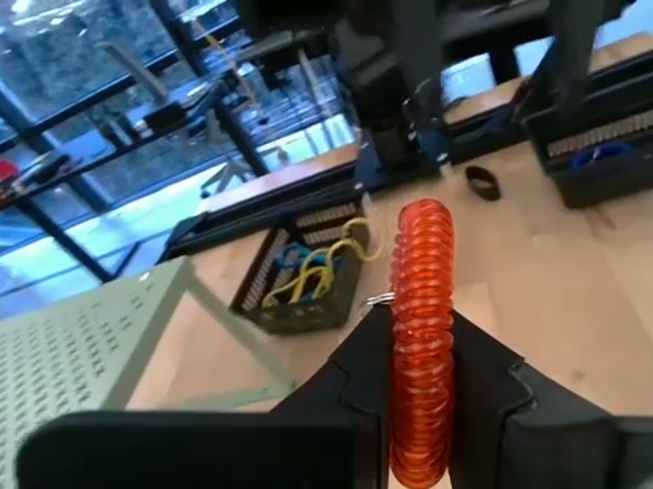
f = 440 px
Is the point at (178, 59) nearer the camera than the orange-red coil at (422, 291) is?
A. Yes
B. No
B. No
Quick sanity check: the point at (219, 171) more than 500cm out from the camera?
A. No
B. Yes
A. No
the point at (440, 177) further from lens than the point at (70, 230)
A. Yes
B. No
B. No
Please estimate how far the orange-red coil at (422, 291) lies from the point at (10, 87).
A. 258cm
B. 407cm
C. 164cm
B. 407cm
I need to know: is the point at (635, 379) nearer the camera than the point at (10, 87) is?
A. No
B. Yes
B. Yes
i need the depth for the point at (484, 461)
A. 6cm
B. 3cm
A. 6cm
